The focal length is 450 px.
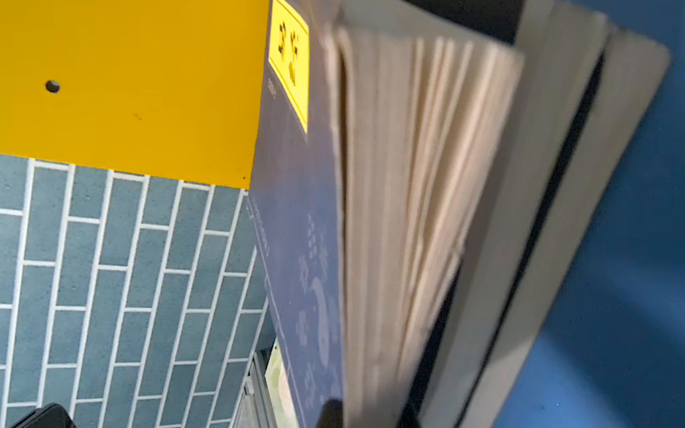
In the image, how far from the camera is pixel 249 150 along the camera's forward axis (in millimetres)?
262

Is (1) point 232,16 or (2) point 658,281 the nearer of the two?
(2) point 658,281

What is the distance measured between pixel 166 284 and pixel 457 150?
0.662m

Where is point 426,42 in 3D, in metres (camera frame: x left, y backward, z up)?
(-0.012, -0.060, 0.023)

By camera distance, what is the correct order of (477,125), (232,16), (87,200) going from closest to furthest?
(477,125)
(232,16)
(87,200)

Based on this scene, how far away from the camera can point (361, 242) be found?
6.9 cm

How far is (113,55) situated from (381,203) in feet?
0.659

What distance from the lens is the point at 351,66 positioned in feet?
0.195

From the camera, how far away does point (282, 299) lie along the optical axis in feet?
0.577

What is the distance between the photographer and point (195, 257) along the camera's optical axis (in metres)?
0.660

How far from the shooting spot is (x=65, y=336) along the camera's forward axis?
2.115 feet

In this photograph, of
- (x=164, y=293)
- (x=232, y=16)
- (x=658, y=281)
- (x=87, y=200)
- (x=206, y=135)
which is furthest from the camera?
(x=164, y=293)

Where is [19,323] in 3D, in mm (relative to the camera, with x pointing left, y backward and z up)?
(414, -613, -128)

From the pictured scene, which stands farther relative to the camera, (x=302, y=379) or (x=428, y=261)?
(x=302, y=379)

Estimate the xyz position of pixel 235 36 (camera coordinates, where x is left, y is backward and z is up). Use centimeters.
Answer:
(5.5, -23.0, 8.7)

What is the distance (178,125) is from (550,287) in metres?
0.203

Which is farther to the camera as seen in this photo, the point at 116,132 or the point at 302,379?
the point at 116,132

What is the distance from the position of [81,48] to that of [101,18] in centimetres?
1.7

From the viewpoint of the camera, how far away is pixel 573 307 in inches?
4.07

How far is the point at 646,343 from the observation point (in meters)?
0.089

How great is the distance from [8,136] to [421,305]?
0.229m

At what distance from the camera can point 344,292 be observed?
71mm
